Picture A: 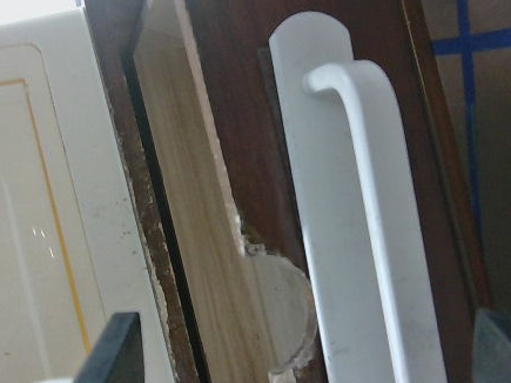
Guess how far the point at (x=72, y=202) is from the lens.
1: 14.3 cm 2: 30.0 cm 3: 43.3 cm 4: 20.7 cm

2

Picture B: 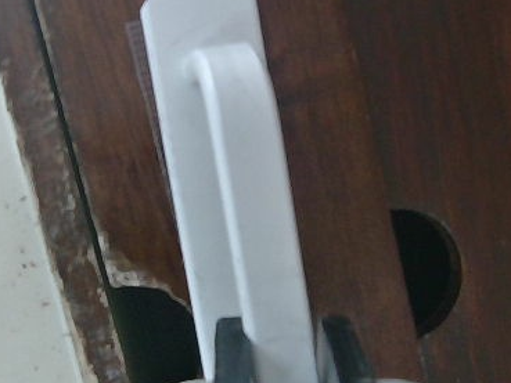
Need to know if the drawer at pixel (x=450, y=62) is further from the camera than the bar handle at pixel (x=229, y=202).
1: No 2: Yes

2

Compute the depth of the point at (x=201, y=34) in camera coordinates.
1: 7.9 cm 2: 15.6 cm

2

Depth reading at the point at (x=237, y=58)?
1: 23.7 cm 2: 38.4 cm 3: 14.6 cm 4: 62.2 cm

3

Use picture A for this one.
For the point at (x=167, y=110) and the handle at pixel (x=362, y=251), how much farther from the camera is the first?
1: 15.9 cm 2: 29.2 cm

1

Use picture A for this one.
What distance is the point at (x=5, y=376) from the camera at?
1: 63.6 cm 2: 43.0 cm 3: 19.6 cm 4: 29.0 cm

4

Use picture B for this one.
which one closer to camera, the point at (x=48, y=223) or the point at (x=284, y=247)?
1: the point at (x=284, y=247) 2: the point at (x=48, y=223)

1

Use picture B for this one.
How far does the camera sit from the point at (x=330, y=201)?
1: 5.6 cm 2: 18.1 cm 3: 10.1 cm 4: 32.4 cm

2

